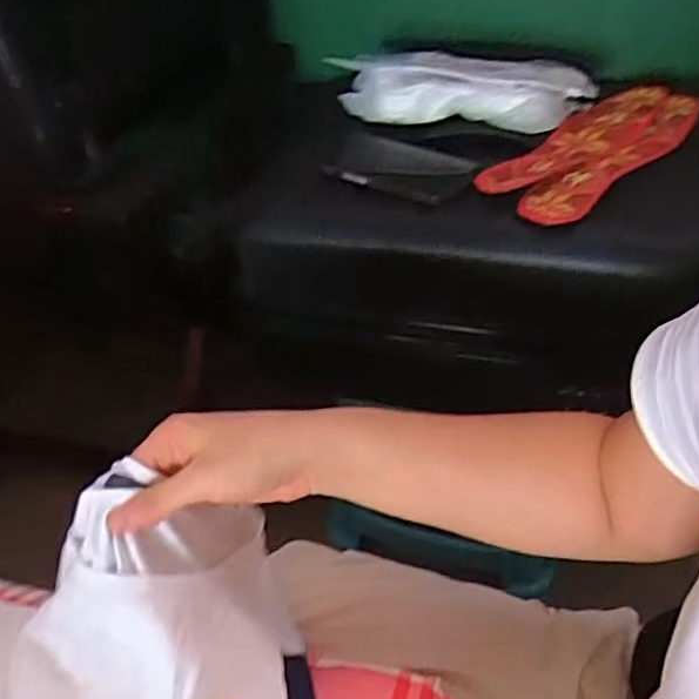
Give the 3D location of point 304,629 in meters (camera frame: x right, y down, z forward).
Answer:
(-0.033, 0.203, 0.482)

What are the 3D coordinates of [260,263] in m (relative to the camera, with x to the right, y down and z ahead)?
(-0.086, -0.080, 0.683)

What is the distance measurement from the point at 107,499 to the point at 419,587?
267 millimetres

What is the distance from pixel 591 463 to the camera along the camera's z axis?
427mm

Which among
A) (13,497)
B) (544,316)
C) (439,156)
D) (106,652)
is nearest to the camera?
(106,652)

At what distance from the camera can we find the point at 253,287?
0.687 metres

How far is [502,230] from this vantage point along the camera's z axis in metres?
0.609

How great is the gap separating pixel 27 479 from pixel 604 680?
944 mm

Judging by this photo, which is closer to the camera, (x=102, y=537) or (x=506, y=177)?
(x=102, y=537)

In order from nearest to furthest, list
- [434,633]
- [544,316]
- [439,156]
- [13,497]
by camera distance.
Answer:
[434,633]
[544,316]
[439,156]
[13,497]

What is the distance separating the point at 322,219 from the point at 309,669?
405 millimetres

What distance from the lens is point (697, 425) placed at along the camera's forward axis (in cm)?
29.9

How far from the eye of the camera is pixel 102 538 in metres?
0.387

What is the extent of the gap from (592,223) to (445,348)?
0.566 feet

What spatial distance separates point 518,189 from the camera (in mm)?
615

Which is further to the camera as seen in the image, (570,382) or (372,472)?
(570,382)

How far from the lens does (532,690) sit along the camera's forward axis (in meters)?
0.457

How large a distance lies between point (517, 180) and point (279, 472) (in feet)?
1.226

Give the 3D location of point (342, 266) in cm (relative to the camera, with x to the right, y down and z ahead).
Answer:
(-0.6, -7.6, 65.9)

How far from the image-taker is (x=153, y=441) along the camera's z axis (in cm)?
40.5

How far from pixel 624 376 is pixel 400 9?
26.88 inches

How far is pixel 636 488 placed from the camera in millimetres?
404

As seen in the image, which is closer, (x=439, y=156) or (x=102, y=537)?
(x=102, y=537)
